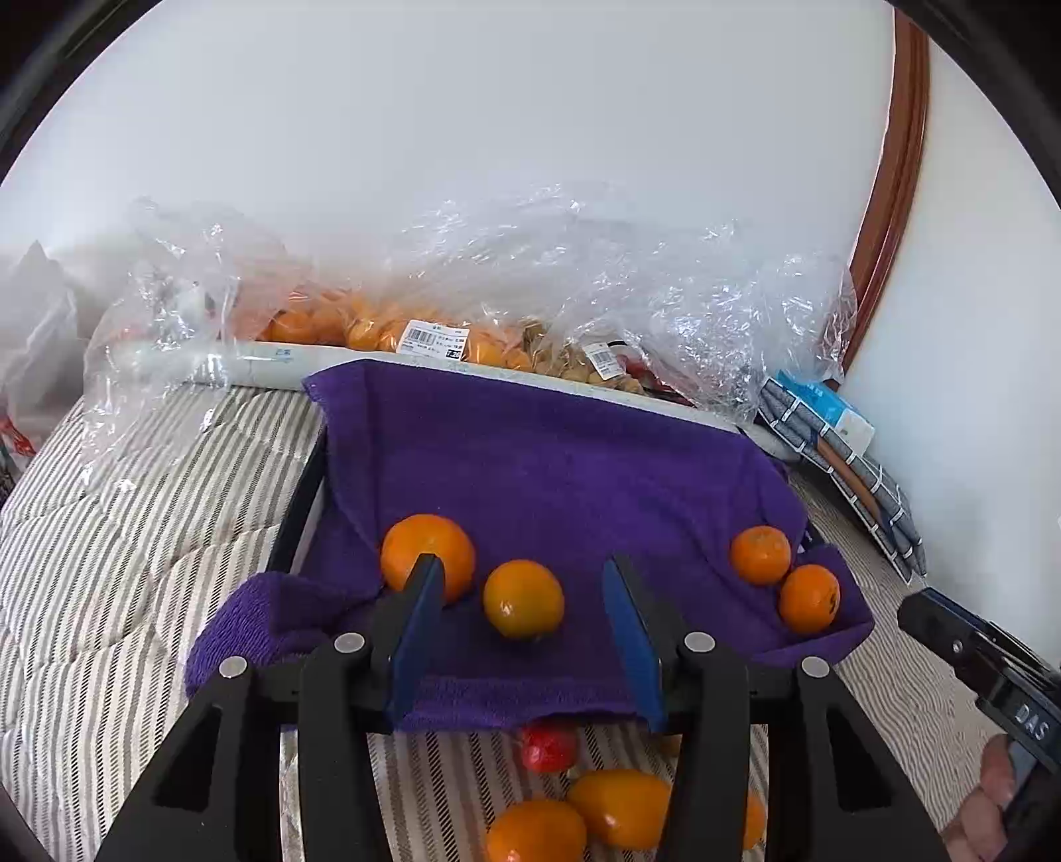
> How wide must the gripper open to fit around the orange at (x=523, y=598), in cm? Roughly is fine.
about 3 centimeters
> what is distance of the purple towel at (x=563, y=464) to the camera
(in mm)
about 272 millimeters
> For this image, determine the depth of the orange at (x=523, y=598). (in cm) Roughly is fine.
about 15 centimeters
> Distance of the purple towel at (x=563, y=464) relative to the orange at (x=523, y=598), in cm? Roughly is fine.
about 13 centimeters
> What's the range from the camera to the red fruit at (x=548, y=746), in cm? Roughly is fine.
about 12 centimeters
